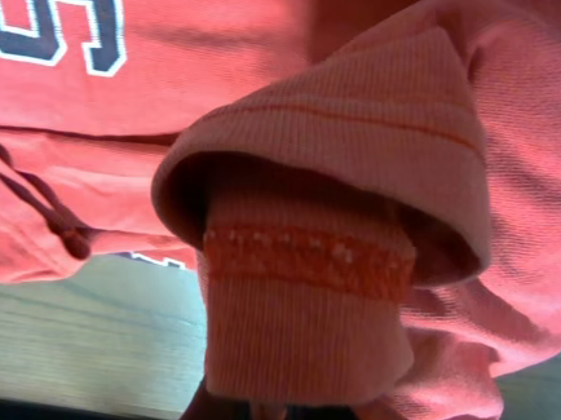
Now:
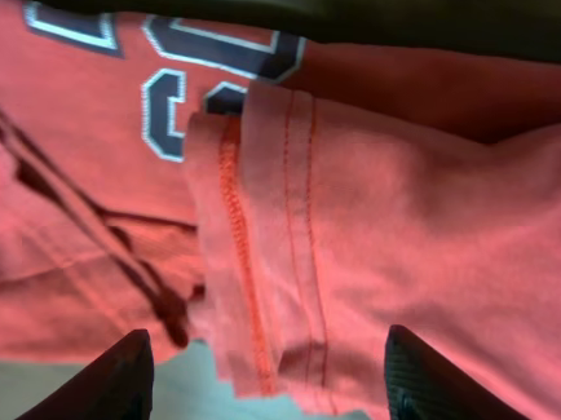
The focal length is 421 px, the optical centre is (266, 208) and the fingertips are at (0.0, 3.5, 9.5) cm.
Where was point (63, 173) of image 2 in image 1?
out of view
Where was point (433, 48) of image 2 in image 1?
out of view
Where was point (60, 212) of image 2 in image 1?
out of view
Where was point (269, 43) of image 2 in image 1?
out of view
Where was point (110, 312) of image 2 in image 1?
[7, 228]
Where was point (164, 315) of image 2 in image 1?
[59, 228]
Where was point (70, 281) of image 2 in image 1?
out of view
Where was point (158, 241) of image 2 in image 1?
[32, 151]
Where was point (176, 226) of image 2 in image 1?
[45, 133]
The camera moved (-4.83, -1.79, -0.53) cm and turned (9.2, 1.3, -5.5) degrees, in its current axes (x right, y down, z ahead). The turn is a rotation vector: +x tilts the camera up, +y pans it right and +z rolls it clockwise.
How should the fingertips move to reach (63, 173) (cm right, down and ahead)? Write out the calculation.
In image 1: out of view, so can't triangulate
Depth by eye ≈ 15.4 cm
Right of the camera = (x − centre x) × depth ÷ focal length = (63 − 266) × 15.4 ÷ 421 = -7.4 cm
Down from the camera = (y − centre y) × depth ÷ focal length = (173 − 208) × 15.4 ÷ 421 = -1.3 cm
Offset = (right, down, depth) − fingertips = (-7.4, -1.3, 15.4) − (0.0, 3.5, 9.5) = (-7.4, -4.8, 5.9) cm
Between the fingers? no
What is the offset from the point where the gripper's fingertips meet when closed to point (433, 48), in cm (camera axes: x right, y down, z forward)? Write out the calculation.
In image 1: out of view, so can't triangulate
Depth by eye ≈ 13.1 cm
Right of the camera = (x − centre x) × depth ÷ focal length = (433 − 266) × 13.1 ÷ 421 = 5.2 cm
Down from the camera = (y − centre y) × depth ÷ focal length = (48 − 208) × 13.1 ÷ 421 = -5.0 cm
Offset = (right, down, depth) − fingertips = (5.2, -5.0, 13.1) − (0.0, 3.5, 9.5) = (5.2, -8.5, 3.6) cm
Between the fingers? no
